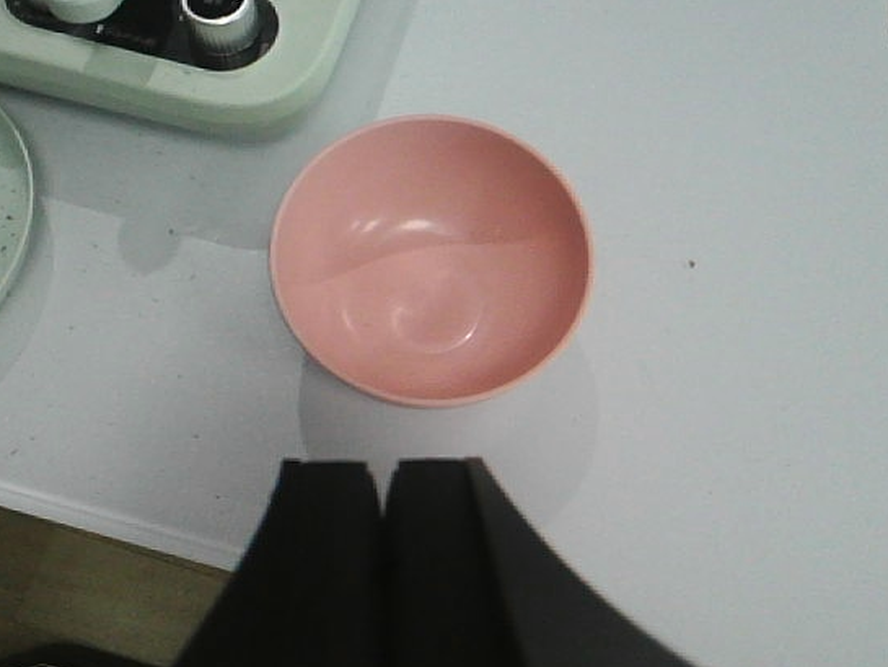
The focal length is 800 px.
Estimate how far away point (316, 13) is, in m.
0.381
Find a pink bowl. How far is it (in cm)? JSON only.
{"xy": [432, 240], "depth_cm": 39.2}
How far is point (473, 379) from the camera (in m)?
0.351
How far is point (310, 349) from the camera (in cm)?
31.9
